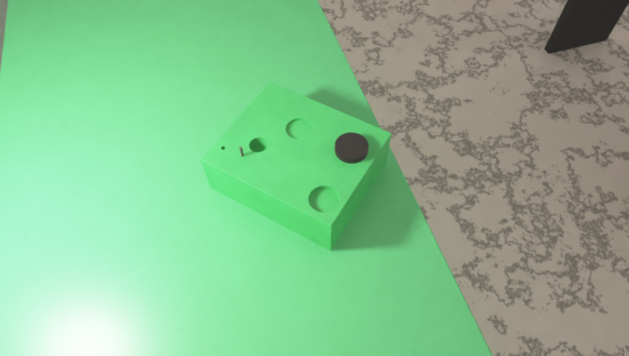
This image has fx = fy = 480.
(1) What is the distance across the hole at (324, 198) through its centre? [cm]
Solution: about 4 centimeters
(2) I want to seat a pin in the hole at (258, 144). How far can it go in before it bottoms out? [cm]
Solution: about 2 centimeters
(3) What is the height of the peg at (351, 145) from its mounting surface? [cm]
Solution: about 1 centimeter
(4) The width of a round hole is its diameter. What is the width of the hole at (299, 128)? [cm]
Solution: about 4 centimeters
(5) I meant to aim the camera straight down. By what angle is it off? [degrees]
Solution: about 34 degrees
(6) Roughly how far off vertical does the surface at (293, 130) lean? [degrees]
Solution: about 90 degrees
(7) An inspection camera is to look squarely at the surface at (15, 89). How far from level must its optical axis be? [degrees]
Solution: about 90 degrees
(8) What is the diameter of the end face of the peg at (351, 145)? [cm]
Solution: about 5 centimeters
